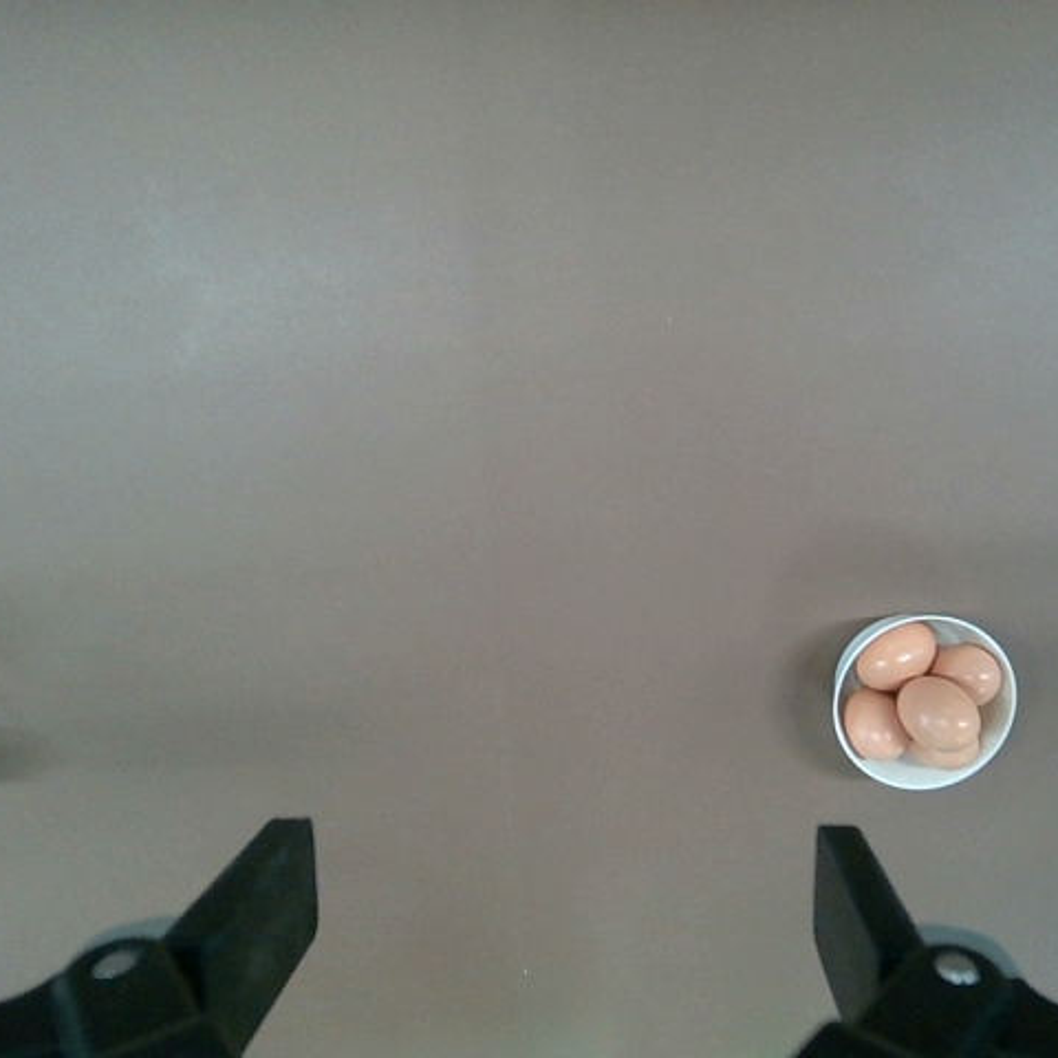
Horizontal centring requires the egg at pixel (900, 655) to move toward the left.
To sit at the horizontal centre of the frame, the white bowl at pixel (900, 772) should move left.
